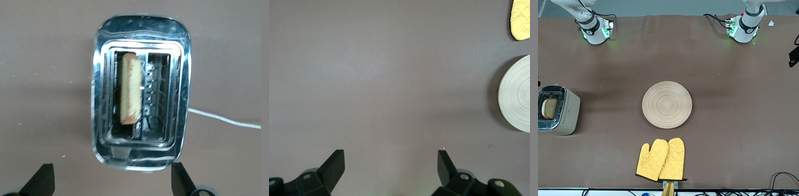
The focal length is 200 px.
the toast @ column 130, row 89 distance from viewpoint: 0.287m
the surface at column 11, row 14 ↔ the toaster @ column 141, row 103 distance: 0.403m
closer to camera (the surface at column 11, row 14 vs the toaster @ column 141, row 103): the toaster @ column 141, row 103
